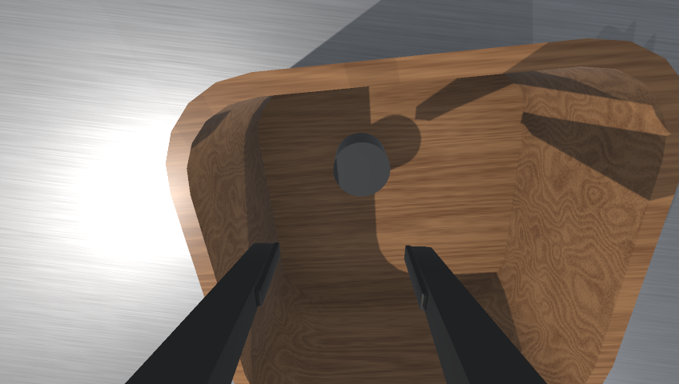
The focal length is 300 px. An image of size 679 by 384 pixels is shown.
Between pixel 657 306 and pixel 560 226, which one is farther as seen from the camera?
pixel 657 306

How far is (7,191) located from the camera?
20.0 cm

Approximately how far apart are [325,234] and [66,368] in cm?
27.4

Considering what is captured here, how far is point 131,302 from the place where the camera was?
9.16 inches

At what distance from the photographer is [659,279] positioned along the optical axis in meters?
0.205

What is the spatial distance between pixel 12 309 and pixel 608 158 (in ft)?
1.309

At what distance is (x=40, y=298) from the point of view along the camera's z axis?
0.235 meters

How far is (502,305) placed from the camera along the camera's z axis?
7.35 inches

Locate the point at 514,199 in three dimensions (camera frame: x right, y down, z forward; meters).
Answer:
(0.106, 0.005, 0.182)

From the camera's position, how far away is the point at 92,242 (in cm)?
21.3

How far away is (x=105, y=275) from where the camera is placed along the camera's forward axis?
224mm

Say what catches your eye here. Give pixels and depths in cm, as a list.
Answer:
- bin (462,184): 18.2 cm
- cylinder (361,165): 15.5 cm

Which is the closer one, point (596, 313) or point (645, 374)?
point (596, 313)

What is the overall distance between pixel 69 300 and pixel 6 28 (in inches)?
7.50

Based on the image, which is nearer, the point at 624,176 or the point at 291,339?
the point at 624,176

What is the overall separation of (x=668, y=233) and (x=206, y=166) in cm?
27.4

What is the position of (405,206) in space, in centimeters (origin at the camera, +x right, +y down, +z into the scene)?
(4.2, 0.9, 18.9)

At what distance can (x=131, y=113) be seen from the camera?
17.7cm
